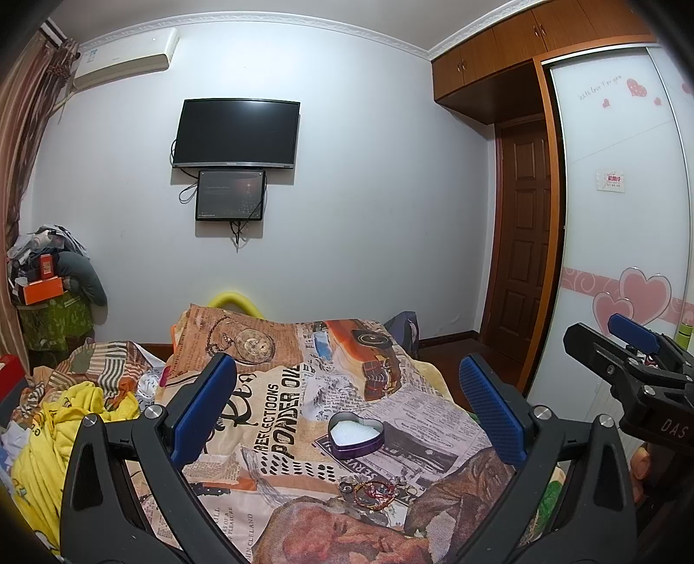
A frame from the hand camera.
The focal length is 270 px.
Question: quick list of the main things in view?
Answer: bed, patterned blanket, heart-shaped tin, beaded jewelry, two wall screens, air conditioner, wardrobe, curtain, yellow clothing

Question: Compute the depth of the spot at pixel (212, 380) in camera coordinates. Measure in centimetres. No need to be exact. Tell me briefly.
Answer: Seen from the camera, the spot at pixel (212, 380) lies at a depth of 9 centimetres.

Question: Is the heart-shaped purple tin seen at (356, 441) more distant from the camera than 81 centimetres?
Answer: no

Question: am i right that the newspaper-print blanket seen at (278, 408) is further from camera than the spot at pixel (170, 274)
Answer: no

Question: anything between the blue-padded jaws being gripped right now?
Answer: no, nothing gripped

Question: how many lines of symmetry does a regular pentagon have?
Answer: A regular pentagon has five lines of symmetry.

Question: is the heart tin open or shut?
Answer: It's open, with something white inside.

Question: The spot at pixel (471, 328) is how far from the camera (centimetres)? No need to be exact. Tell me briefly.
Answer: The distance between the lens and the spot at pixel (471, 328) is 232 centimetres.

